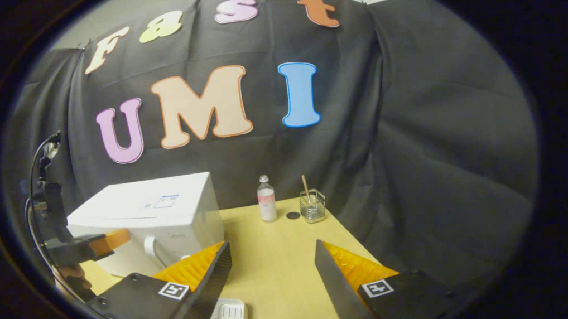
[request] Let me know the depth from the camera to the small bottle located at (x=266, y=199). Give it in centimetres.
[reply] 60.6
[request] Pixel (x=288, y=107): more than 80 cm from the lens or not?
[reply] no
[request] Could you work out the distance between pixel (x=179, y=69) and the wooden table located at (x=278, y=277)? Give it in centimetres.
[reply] 86.1
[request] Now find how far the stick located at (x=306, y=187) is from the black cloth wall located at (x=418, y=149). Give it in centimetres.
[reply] 52.6
